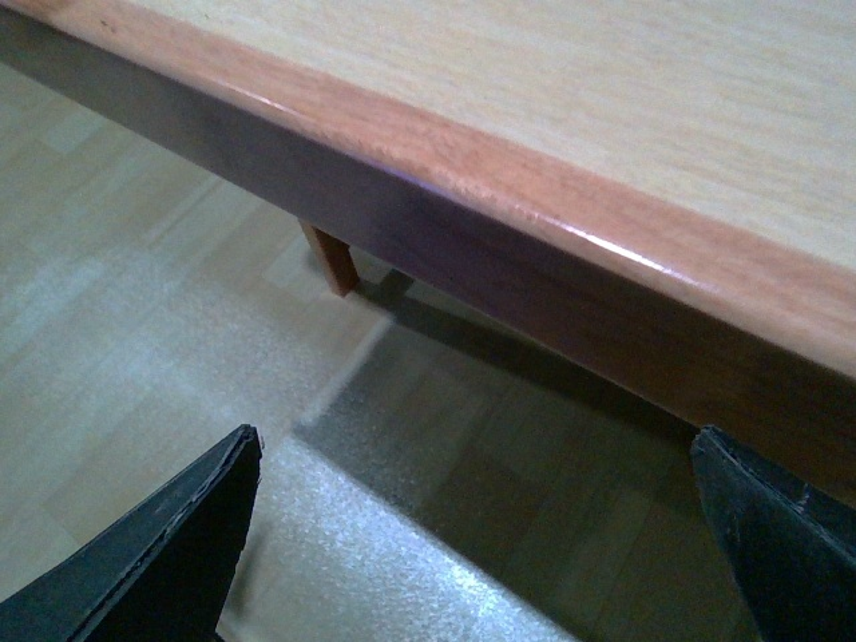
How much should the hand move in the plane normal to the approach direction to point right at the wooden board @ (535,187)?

0.6 inches to the right, 1.5 inches up

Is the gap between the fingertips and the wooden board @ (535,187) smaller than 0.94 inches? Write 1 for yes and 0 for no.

0

